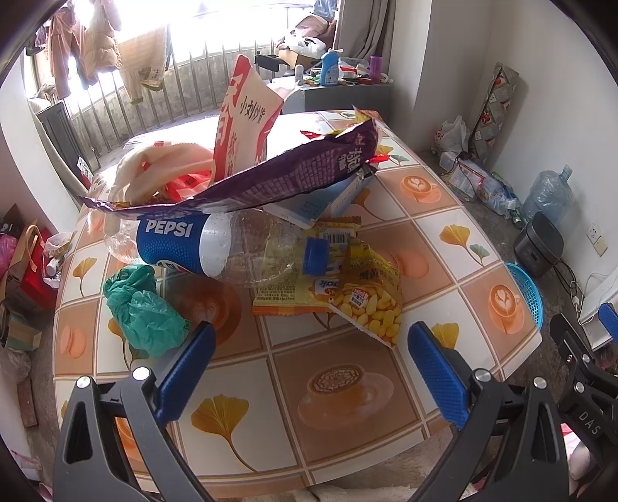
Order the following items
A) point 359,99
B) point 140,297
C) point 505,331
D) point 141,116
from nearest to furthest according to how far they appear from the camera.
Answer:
point 140,297, point 505,331, point 359,99, point 141,116

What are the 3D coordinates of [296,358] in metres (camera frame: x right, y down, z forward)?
(-0.010, 0.078, 0.178)

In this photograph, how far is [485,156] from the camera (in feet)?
3.74

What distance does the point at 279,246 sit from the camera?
0.631 ft

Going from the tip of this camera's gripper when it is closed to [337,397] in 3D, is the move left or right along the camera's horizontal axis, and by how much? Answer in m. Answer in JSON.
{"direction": "right", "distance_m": 0.021}

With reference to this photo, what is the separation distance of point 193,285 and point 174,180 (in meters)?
0.10

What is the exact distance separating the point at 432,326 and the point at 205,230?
212 mm

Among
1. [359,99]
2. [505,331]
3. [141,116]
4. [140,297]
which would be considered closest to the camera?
[140,297]

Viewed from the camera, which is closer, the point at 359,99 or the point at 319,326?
the point at 319,326

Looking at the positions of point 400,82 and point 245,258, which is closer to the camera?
point 245,258

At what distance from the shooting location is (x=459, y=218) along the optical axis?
0.27 m

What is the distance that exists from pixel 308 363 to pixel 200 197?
14.3cm

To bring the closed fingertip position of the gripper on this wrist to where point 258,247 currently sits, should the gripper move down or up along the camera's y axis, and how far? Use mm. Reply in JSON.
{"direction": "up", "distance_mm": 45}

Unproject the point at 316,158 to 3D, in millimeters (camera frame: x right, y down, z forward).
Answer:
(4, -48, 105)

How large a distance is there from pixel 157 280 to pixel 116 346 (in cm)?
8.8

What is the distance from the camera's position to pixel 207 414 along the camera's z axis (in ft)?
0.48

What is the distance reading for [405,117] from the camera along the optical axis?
1.11 meters

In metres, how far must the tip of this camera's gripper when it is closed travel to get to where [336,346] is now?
0.07

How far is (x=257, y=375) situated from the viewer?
6.68 inches

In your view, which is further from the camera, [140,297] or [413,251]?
[413,251]

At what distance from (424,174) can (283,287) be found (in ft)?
0.92

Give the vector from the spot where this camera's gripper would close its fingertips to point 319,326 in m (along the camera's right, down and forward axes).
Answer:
(0.009, 0.021, 0.064)

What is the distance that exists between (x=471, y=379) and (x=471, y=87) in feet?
5.74

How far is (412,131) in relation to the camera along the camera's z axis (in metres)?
1.16

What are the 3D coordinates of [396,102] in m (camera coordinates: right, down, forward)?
(0.511, -0.931, 1.106)

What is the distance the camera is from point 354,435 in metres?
0.14

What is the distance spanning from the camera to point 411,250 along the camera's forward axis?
24.0cm
